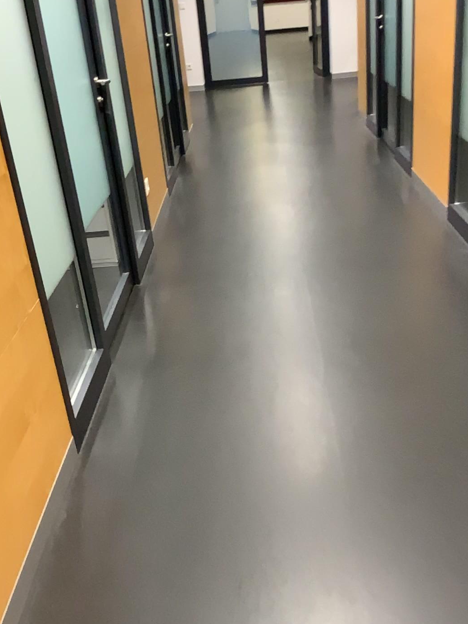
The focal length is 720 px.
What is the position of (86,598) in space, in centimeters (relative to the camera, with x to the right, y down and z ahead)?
(-38, 73, 183)

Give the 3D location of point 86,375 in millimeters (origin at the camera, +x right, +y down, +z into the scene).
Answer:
(-568, 244, 2785)

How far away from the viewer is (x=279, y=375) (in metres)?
2.78

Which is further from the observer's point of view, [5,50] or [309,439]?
[309,439]

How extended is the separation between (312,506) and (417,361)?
0.93 meters

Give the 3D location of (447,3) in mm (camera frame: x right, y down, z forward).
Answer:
(1176, -1693, 3959)

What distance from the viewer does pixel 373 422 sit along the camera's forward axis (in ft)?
7.94

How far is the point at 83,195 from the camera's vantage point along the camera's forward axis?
3.37 m

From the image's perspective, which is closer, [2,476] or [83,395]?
[2,476]

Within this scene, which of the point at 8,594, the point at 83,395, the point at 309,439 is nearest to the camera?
the point at 8,594

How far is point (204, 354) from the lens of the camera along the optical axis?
300 centimetres

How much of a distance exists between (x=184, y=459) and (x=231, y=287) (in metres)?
1.47

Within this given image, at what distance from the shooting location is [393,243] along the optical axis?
13.3ft

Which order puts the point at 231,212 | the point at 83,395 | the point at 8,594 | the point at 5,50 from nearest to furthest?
the point at 8,594 → the point at 5,50 → the point at 83,395 → the point at 231,212

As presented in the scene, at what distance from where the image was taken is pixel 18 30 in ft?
7.36

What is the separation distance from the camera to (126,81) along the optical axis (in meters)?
4.07

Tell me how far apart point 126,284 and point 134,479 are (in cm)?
163

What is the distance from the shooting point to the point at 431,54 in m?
4.19

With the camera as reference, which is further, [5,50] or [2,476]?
[5,50]

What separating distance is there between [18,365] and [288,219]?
2.91 metres

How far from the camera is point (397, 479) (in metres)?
2.14

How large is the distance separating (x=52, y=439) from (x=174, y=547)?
0.52 m

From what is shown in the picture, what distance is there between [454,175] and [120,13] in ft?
6.82
